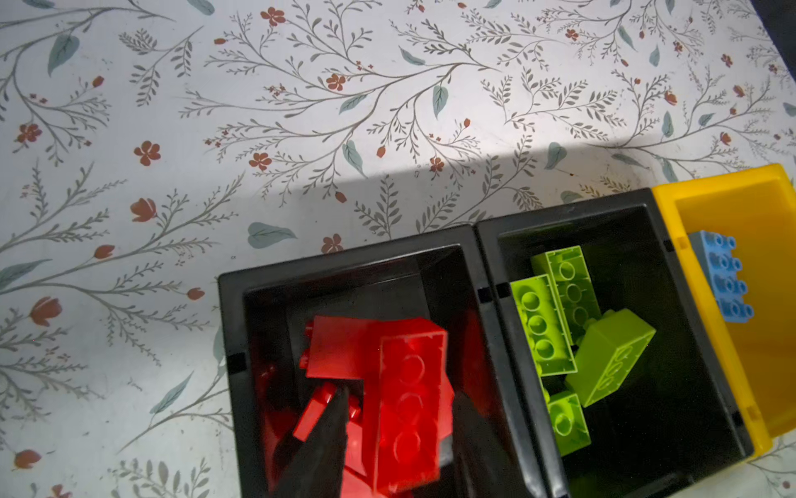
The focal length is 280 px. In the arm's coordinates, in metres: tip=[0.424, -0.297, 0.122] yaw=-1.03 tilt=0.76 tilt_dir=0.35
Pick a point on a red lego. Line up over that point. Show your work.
Red lego: at (412, 389)
Spot straight below the gripper: (381, 384)
Offset right in the picture ~ 0.015 m
Offset up in the picture ~ -0.002 m
Picture right, in the arm's axes = (cos(yaw), sin(yaw)) = (cos(-1.03), sin(-1.03)) = (0.515, -0.857)
Picture up, in the arm's axes = (-sin(yaw), cos(yaw)) = (0.857, 0.515)
Move = offset right * picture right + offset up * picture up = 0.015 * (0.515, -0.857) + (-0.002) * (0.857, 0.515) = (0.006, -0.014) m
Target = tip + move = (0.424, -0.297) + (0.006, -0.014) = (0.430, -0.311) m
Distance to move = sqrt(0.006**2 + (-0.014)**2) = 0.015 m
Lined up to begin with (within 0.02 m)? 0.015 < 0.02, so yes
